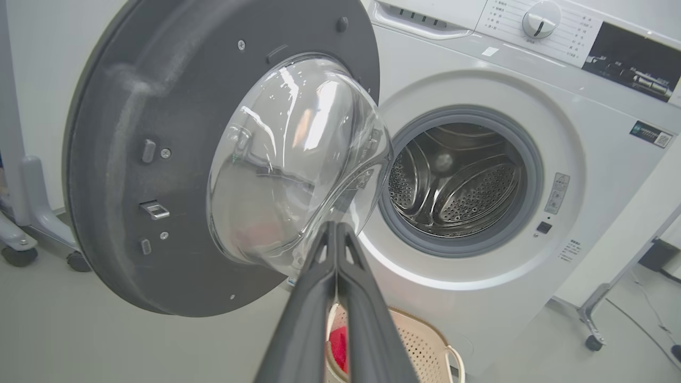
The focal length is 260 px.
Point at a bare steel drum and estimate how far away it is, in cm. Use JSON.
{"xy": [452, 186], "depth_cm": 86.1}
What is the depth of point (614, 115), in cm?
40.3
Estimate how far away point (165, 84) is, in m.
0.162
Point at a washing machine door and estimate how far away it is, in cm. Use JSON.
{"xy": [133, 160], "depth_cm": 16.4}
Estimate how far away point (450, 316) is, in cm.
61.5
